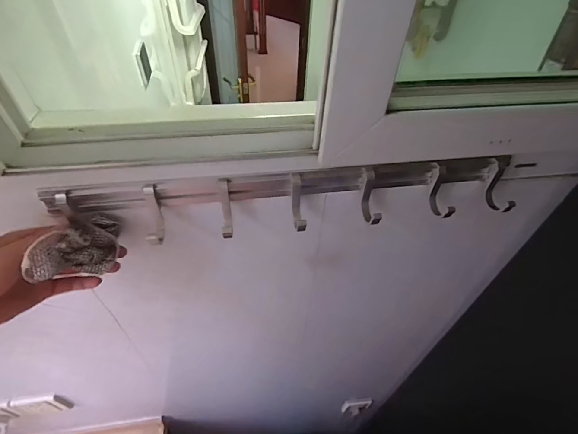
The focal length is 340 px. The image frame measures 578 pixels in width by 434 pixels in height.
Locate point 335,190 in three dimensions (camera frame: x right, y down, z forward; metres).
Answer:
(0.053, -0.030, 0.382)

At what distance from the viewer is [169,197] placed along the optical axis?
0.354 m

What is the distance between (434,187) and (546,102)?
0.132m

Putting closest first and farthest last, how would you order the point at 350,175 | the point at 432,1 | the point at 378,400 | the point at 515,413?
the point at 350,175, the point at 515,413, the point at 378,400, the point at 432,1

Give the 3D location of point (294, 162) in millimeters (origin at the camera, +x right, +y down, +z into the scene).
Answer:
(6, -56, 344)

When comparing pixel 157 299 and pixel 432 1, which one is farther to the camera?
pixel 432 1

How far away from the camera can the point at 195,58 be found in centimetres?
157.2

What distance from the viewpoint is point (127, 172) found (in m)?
0.330

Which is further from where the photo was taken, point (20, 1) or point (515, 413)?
point (20, 1)

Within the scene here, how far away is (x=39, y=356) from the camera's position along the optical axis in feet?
2.786

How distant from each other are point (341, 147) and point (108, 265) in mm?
266

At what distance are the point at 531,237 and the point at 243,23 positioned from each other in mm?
1701

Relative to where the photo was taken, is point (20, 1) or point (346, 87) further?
point (20, 1)

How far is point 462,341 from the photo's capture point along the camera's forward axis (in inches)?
26.84

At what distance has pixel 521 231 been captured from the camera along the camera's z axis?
1.607 ft

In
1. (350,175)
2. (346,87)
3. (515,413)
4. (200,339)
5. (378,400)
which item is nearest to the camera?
(346,87)

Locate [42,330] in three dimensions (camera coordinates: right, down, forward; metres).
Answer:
(-0.616, 0.283, 0.844)

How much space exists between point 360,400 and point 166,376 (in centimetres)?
65.9

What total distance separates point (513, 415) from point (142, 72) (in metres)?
1.165

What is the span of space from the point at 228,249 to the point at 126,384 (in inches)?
30.69

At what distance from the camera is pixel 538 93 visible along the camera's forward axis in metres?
0.347

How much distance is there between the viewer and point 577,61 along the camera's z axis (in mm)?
412

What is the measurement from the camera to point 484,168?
39.6 cm
